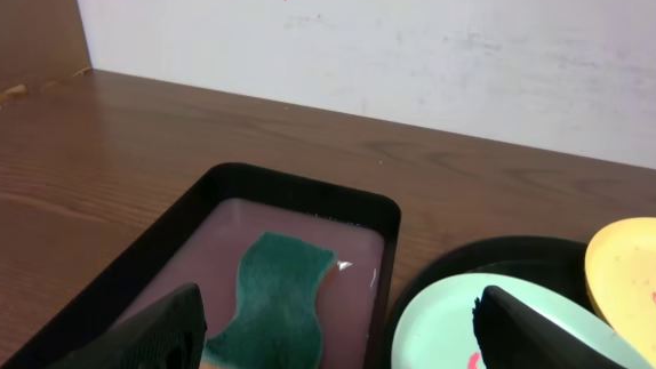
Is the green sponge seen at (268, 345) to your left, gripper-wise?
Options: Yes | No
Yes
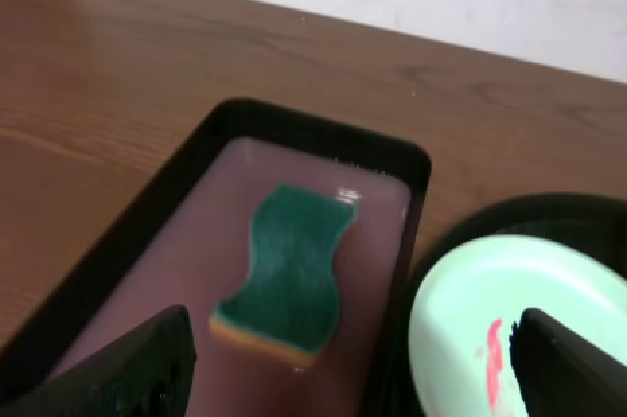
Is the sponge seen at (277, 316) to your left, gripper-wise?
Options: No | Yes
Yes
